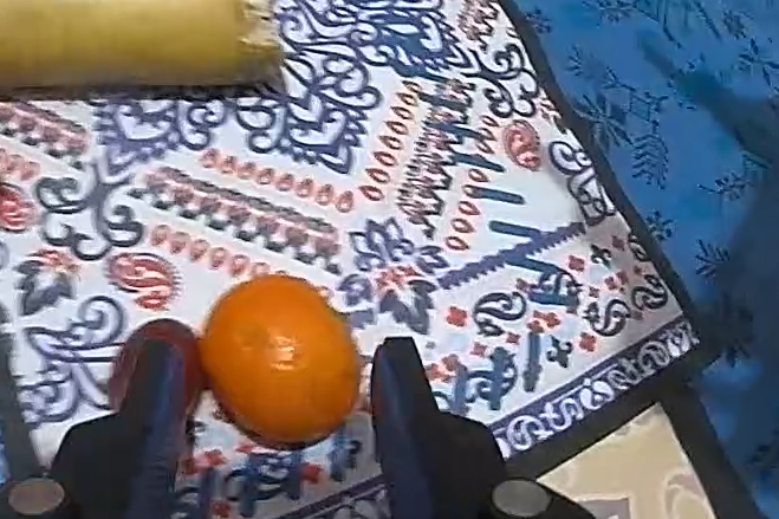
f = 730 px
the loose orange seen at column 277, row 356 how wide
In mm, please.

29 mm

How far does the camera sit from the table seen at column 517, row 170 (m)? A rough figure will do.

0.19 m

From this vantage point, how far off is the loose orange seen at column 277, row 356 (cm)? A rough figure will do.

13 cm

